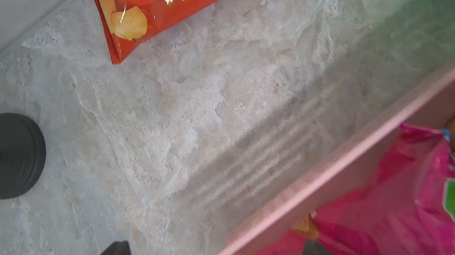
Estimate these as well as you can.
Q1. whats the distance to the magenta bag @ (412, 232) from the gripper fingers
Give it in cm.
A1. Estimated at 15.4 centimeters.

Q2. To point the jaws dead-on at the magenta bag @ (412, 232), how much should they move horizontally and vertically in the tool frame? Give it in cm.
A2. Shift 13.7 centimeters to the right and 5.2 centimeters down.

